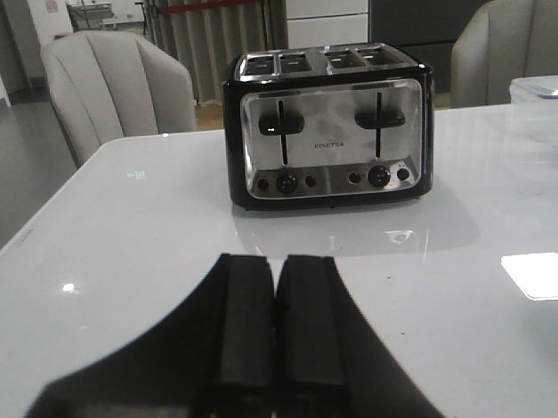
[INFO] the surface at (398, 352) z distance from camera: 358 mm.
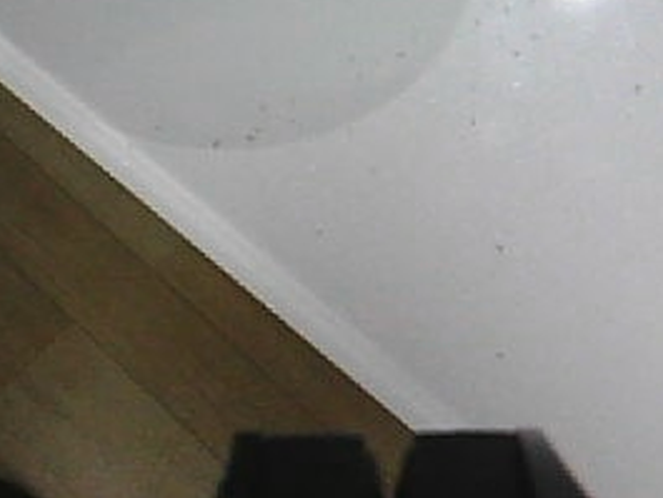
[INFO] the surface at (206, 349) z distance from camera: 1189 mm.
